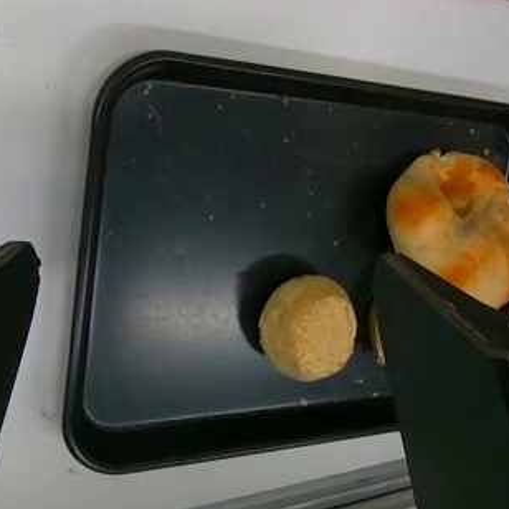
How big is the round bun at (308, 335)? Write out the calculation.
Actual span ~ 6.4 cm
Edges: (308, 276), (308, 380)
Span in the image = 380 - 276 = 104 px
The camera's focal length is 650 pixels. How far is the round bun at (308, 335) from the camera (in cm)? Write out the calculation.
Depth = focal length * actual span / span in the image = 650 * 6.4 / 104 = 40.0 cm
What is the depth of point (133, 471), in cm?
37.4
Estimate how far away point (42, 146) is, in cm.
33.7
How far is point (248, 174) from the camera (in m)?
0.393
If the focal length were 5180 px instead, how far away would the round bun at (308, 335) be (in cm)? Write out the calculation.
Depth = focal length * actual span / span in the image = 5180 * 6.4 / 104 = 318.8 cm
